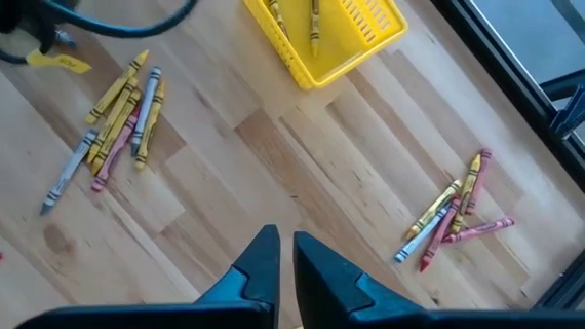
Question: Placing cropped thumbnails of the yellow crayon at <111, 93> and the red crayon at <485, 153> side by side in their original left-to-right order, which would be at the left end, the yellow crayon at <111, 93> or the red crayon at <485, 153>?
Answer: The yellow crayon.

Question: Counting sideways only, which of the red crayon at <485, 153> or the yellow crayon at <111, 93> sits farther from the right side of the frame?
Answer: The yellow crayon.

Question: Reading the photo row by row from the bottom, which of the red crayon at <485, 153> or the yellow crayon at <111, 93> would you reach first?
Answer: The red crayon.

